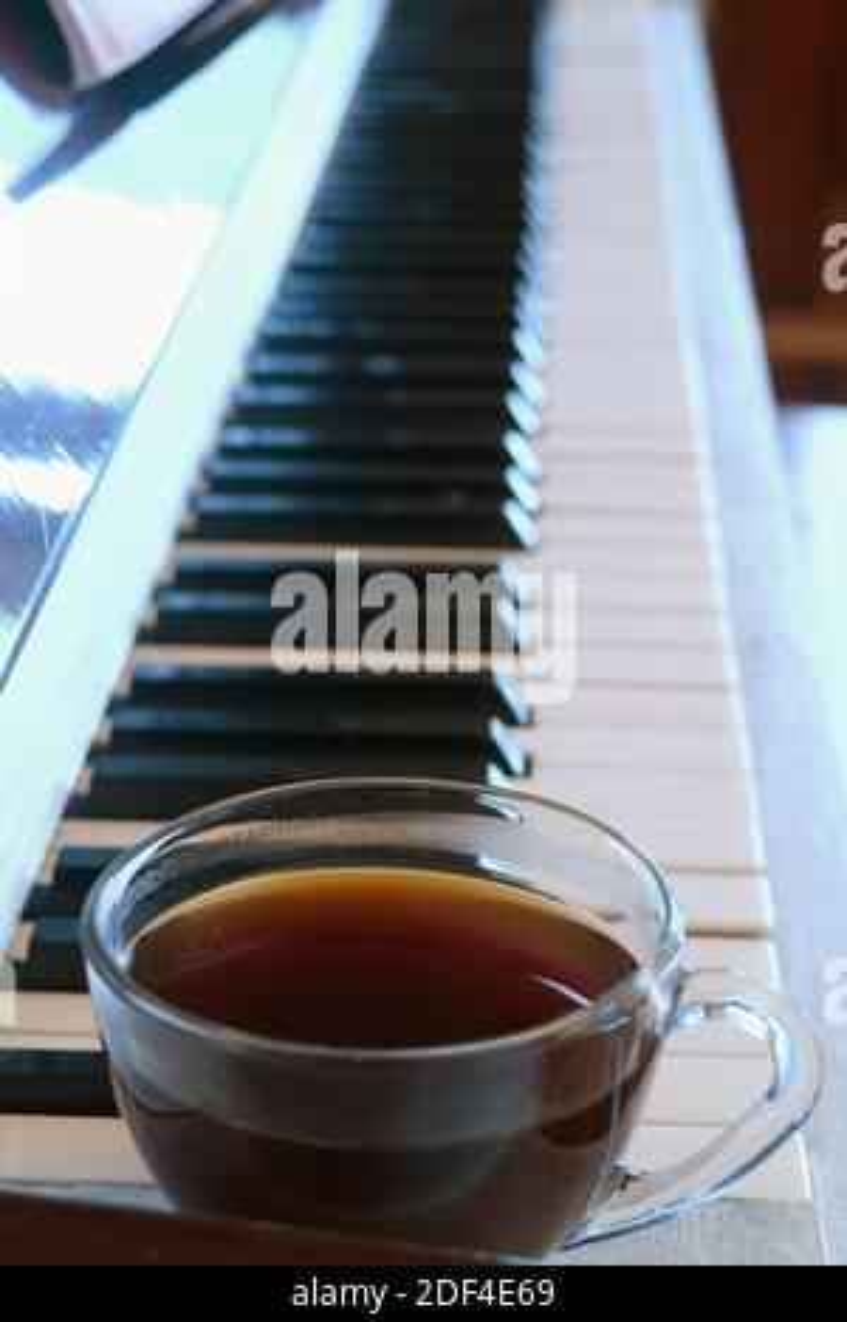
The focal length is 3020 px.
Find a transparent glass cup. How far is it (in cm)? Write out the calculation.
Location: (433, 1103)
Endpoints: (94, 990), (817, 1097)
Size in pixels = sqrt((817 - 94)^2 + (1097 - 990)^2) = 731 px
True size: about 11.6 cm
Distance from the camera = focal length * true size / size in pixels = 3020 * 11.6 / 731 = 47.9 cm
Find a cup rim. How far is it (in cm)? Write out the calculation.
Location: (379, 1055)
Endpoints: (80, 930), (684, 936)
Size in pixels = sqrt((684 - 80)^2 + (936 - 930)^2) = 604 px
True size: about 9.5 cm
Distance from the camera = focal length * true size / size in pixels = 3020 * 9.5 / 604 = 47.5 cm
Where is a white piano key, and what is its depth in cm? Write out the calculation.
Location: (642, 789)
Endpoints: (532, 775), (746, 803)
Size in pixels = sqrt((746 - 532)^2 + (803 - 775)^2) = 216 px
True size: about 4.9 cm
Distance from the camera = focal length * true size / size in pixels = 3020 * 4.9 / 216 = 68.5 cm
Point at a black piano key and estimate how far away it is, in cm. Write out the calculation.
Location: (238, 778)
Endpoints: (74, 800), (487, 761)
Size in pixels = sqrt((487 - 74)^2 + (800 - 761)^2) = 415 px
True size: about 9.0 cm
Distance from the camera = focal length * true size / size in pixels = 3020 * 9.0 / 415 = 65.5 cm
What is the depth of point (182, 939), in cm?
51.9
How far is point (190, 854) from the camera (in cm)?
53.0
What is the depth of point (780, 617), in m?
0.805
